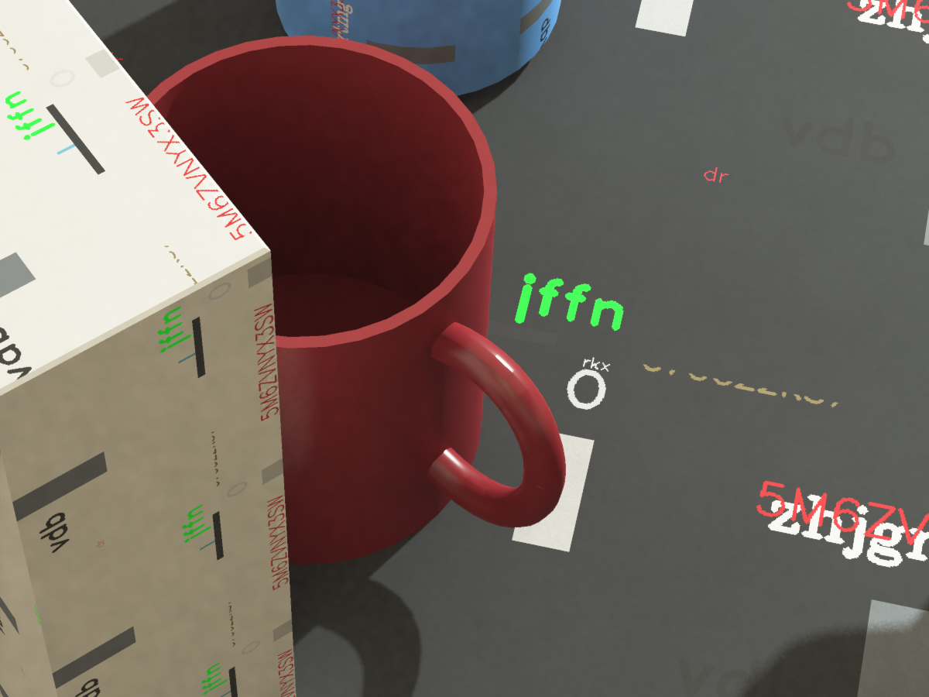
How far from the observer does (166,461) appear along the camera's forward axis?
19.50 inches

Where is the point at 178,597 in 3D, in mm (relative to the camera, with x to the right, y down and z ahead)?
(-61, 53, 540)

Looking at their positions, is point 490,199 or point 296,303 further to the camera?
point 296,303

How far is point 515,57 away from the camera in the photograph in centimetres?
72.8

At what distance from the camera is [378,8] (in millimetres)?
697

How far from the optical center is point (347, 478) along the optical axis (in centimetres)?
61.6

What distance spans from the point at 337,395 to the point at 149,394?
4.50 inches

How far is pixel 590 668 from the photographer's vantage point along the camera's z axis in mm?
634

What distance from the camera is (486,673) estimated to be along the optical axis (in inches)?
24.91

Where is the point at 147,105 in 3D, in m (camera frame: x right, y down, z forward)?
(-0.060, -0.046, 0.480)

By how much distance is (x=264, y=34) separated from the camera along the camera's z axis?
746 millimetres

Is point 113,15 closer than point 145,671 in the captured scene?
No

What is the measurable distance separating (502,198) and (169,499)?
0.231m

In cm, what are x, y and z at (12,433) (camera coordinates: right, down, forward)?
(-8.1, 1.5, 45.5)

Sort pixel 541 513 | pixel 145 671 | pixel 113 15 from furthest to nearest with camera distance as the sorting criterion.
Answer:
pixel 113 15 > pixel 541 513 > pixel 145 671

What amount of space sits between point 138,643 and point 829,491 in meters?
0.206

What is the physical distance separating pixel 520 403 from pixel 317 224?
11.7 centimetres

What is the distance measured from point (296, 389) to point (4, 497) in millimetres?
115

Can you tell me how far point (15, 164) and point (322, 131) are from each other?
179mm

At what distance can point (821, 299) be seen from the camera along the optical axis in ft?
2.294

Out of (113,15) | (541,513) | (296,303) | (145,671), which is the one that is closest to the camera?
(145,671)

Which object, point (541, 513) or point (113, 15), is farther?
point (113, 15)

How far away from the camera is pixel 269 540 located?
0.547m
